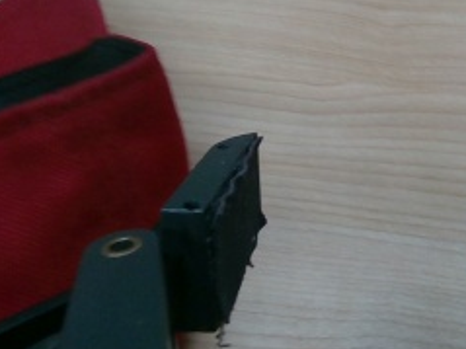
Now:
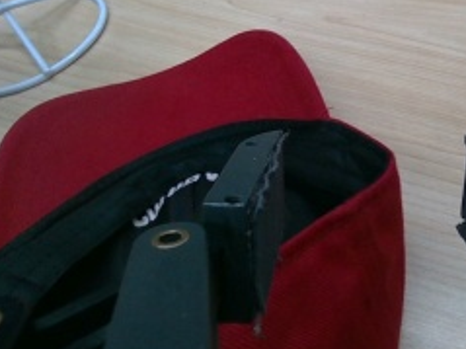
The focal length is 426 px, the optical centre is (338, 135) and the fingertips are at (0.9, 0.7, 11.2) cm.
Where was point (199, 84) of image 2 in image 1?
out of view
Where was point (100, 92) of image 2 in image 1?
out of view
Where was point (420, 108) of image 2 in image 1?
[249, 41]
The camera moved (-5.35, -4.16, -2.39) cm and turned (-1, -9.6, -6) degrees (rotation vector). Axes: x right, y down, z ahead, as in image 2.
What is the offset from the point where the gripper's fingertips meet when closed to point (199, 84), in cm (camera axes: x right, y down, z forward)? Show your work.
In image 1: out of view, so can't triangulate
Estimated depth ≈ 27.6 cm
Right of the camera = (x - centre x) · depth / focal length = (199 - 338) · 27.6 / 426 = -9.0 cm
Down from the camera = (y - centre y) · depth / focal length = (84 - 135) · 27.6 / 426 = -3.3 cm
From the fingertips = (right, down, depth) - fingertips = (-9.0, -3.3, 27.6) - (0.9, 0.7, 11.2) = (-9.9, -4.0, 16.4) cm
Between the fingers? no
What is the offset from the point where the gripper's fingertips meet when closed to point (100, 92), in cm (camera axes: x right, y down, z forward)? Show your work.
In image 1: out of view, so can't triangulate
Estimated depth ≈ 28.0 cm
Right of the camera ≈ -15.8 cm
Down from the camera ≈ -2.9 cm
From the fingertips = (right, down, depth) - fingertips = (-15.8, -2.9, 28.0) - (0.9, 0.7, 11.2) = (-16.7, -3.6, 16.8) cm
Between the fingers? no
